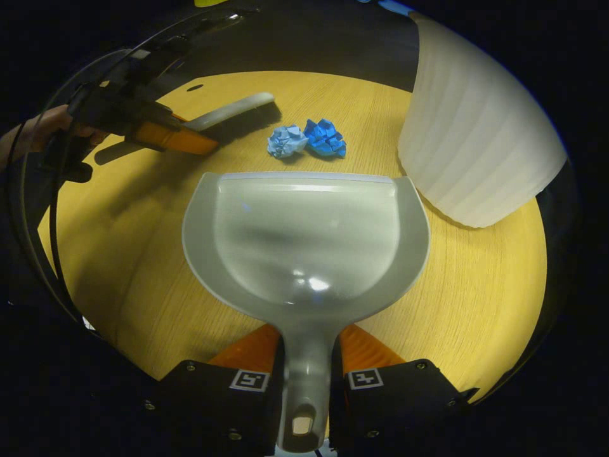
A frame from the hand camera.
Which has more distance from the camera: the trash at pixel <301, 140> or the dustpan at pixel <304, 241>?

The trash is further away.

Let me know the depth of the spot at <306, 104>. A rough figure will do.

The camera is 33 centimeters from the spot at <306, 104>.

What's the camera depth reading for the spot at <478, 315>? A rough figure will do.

About 16 centimeters.

